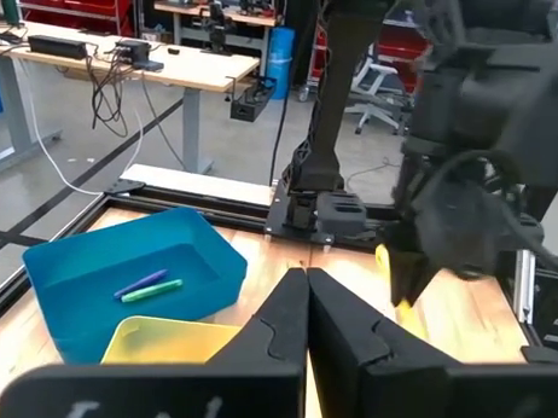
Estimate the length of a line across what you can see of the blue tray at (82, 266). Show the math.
Real span: about 27.0 cm
Edges: (42, 313), (230, 246)
Span in the image = sqrt((230 - 42)^2 + (313 - 246)^2) = 200 px
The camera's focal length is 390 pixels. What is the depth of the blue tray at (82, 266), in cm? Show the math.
Distance = focal length * real span / span in the image = 390 * 27.0 / 200 = 52.6 cm
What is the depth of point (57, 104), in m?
3.590
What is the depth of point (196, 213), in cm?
64.2
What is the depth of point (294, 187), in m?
0.671
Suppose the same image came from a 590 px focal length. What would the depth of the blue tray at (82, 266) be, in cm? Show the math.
Distance = focal length * real span / span in the image = 590 * 27.0 / 200 = 79.7 cm
